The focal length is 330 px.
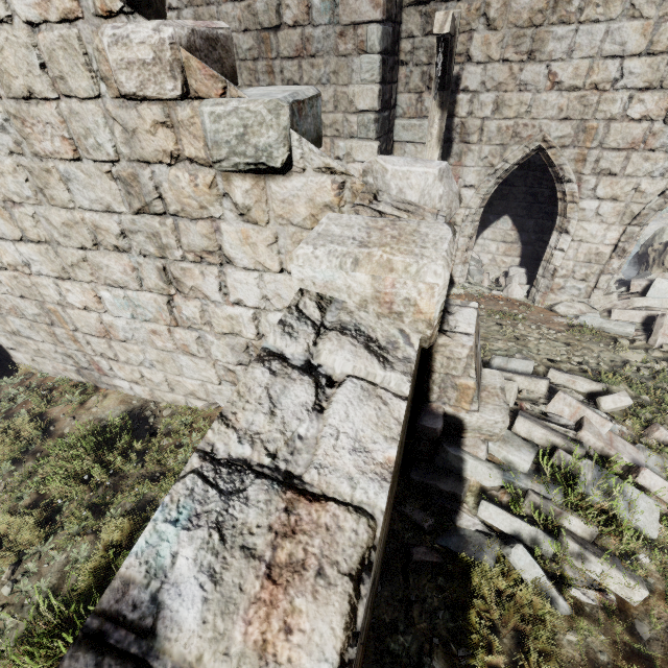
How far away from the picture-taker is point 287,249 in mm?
3109

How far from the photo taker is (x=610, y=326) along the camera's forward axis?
6352 millimetres

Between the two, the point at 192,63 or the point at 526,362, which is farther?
the point at 526,362

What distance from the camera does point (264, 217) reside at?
9.76 feet

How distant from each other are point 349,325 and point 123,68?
8.96 feet

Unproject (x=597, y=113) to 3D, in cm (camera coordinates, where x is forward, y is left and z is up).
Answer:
(560, -442, 370)

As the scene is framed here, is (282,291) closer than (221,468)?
No

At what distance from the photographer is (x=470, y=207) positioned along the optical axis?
7.24 metres

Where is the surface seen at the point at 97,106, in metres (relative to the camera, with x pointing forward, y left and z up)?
(2.81, 1.99, 1.91)

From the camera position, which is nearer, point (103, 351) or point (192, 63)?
point (192, 63)

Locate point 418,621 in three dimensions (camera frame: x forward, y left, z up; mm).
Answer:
(2990, -752, -2574)

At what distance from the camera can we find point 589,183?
243 inches

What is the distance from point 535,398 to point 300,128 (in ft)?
14.4

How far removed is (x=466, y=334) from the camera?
3295 mm

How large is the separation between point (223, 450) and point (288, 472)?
23 centimetres

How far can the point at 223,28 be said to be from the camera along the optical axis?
2.77 metres

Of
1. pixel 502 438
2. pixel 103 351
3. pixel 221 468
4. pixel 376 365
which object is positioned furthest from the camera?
pixel 103 351

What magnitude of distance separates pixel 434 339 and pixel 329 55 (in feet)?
21.3

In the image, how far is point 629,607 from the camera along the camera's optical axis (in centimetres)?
292

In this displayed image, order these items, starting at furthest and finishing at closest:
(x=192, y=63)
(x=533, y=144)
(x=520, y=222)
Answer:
(x=520, y=222), (x=533, y=144), (x=192, y=63)

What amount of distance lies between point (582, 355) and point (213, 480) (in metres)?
6.41

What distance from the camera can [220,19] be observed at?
6348 millimetres

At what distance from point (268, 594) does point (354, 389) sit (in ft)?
2.28
